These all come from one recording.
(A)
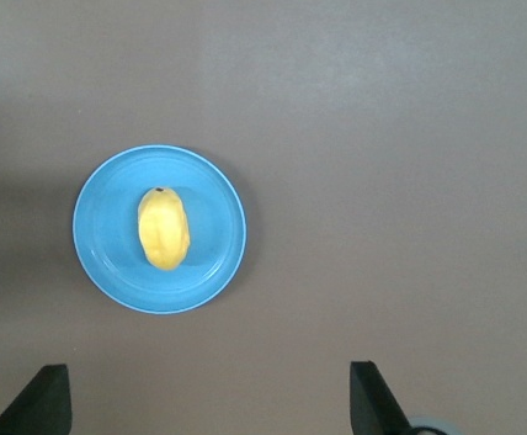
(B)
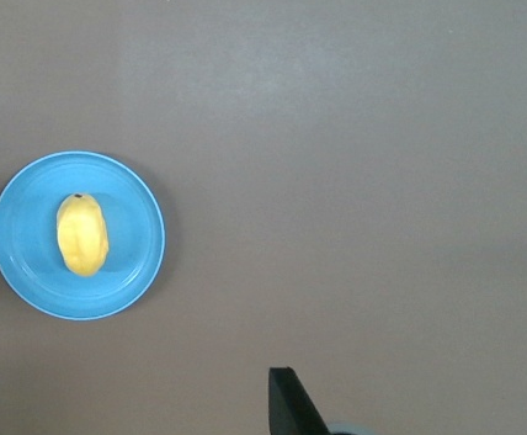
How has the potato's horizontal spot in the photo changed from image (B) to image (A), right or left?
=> right
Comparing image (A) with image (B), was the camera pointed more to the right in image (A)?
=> no
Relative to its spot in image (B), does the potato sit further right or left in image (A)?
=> right
